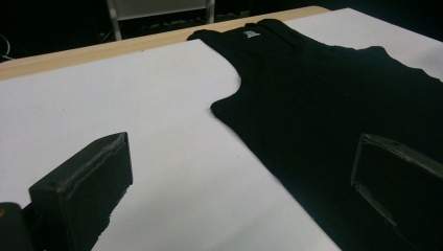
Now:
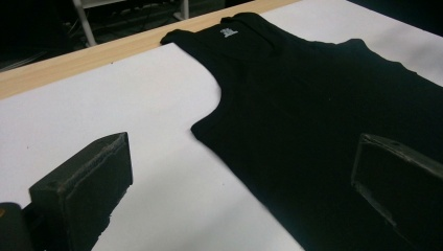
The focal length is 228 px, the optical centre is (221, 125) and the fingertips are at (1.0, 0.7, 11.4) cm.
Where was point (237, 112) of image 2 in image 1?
[255, 97]
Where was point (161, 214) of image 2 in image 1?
[177, 176]
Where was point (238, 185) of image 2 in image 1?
[252, 158]
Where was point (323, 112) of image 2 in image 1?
[340, 105]
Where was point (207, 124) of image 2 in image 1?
[225, 104]
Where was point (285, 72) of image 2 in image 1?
[304, 69]
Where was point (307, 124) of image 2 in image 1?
[323, 114]
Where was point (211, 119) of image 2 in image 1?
[230, 101]
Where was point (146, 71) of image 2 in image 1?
[173, 59]
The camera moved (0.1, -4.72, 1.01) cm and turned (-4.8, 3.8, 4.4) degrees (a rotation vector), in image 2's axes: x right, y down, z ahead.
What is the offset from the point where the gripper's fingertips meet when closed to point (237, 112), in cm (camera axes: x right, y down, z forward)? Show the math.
Match in image 1: (255, 97)
Lens distortion: small
With the camera's turn undone = (255, 97) rotated by (4.8, -3.8, -4.4) degrees = (237, 76)
Parallax in y = 76 - 112 = -36 px
Pixels from centre = 76 - 125 = -49 px
Depth = (focal length * move down - pixels from centre * move ahead) / parallax = (228 * (-4.72) - (-49) * 1.01) / (-36) = (-1076.16 - (-49.49)) / (-36) = -1026.67 / (-36) = 28.5 cm
Right of the camera = (x - centre x) * depth / focal length = (237 - 221) * 28.5 / 228 = 2.0 cm
Down from the camera = (y - centre y) * depth / focal length = (112 - 125) * 28.5 / 228 = -1.6 cm
From the fingertips = (right, down, depth) - fingertips = (2.0, -1.6, 28.5) - (1.0, 0.7, 11.4) = (1.0, -2.3, 17.1) cm
Between the fingers? no
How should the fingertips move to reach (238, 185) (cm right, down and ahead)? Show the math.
Match in image 1: (252, 158)
Lens distortion: small
With the camera's turn undone = (252, 158) rotated by (4.8, -3.8, -4.4) degrees = (238, 137)
Parallax in y = 137 - 185 = -48 px
Pixels from centre = 137 - 125 = 12 px
Depth = (focal length * move down - pixels from centre * move ahead) / parallax = (228 * (-4.72) - 12 * 1.01) / (-48) = (-1076.16 - 12.12) / (-48) = -1088.28 / (-48) = 22.7 cm
Right of the camera = (x - centre x) * depth / focal length = (238 - 221) * 22.7 / 228 = 1.7 cm
Down from the camera = (y - centre y) * depth / focal length = (185 - 125) * 22.7 / 228 = 6.0 cm
From the fingertips = (right, down, depth) - fingertips = (1.7, 6.0, 22.7) - (1.0, 0.7, 11.4) = (0.7, 5.3, 11.3) cm
Between the fingers? no
